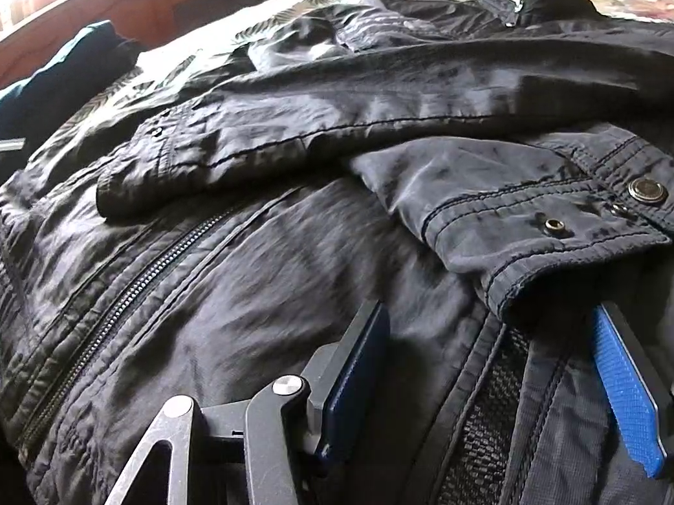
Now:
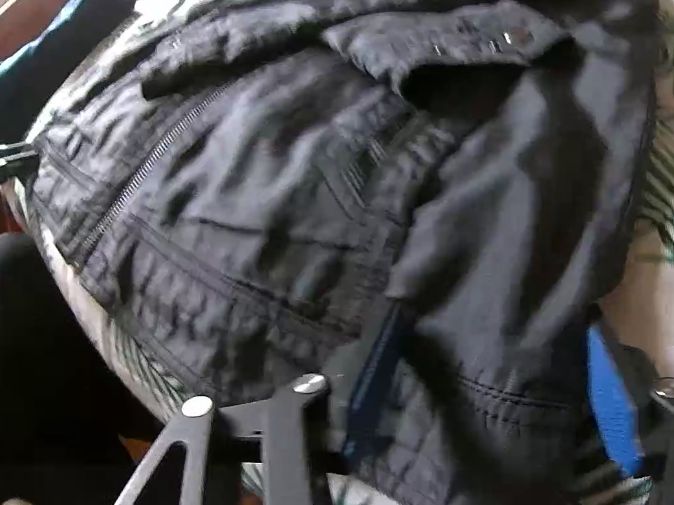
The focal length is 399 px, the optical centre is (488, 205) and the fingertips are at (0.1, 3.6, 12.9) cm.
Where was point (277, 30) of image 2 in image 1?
[285, 141]
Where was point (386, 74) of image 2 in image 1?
[473, 273]
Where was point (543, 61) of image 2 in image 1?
out of view
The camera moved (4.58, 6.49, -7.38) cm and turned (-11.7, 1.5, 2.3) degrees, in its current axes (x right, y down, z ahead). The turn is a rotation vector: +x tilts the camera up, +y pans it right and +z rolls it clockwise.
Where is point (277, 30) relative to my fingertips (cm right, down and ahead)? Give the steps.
In image 1: (285, 141)
Lens distortion: too large to triangulate
Depth by eye ≈ 23.8 cm
Right of the camera ≈ -15.2 cm
Down from the camera ≈ -12.6 cm
Offset = (right, down, depth) - fingertips = (-15.2, -12.6, 23.8) - (0.1, 3.6, 12.9) = (-15.3, -16.2, 10.9) cm
Between the fingers? no
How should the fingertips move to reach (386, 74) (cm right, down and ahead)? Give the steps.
In image 1: (473, 273)
Lens distortion: too large to triangulate
Depth by eye ≈ 20.1 cm
Right of the camera ≈ -5.5 cm
Down from the camera ≈ -7.1 cm
Offset = (right, down, depth) - fingertips = (-5.5, -7.1, 20.1) - (0.1, 3.6, 12.9) = (-5.6, -10.7, 7.2) cm
Between the fingers? no
